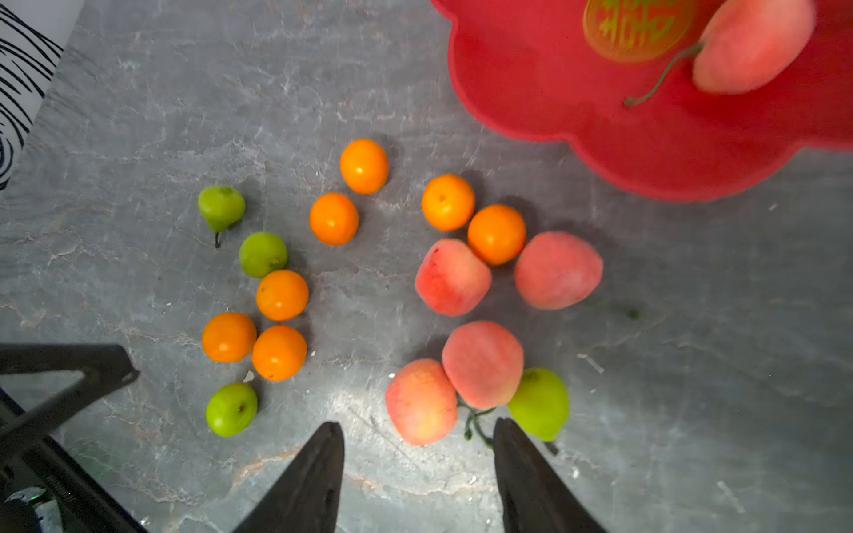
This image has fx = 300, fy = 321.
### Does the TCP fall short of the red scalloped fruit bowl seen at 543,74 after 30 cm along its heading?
No.

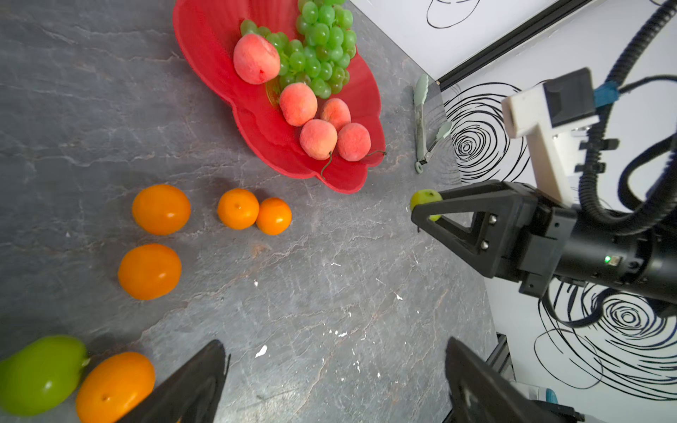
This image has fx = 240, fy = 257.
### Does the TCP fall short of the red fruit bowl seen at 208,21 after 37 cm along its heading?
No.

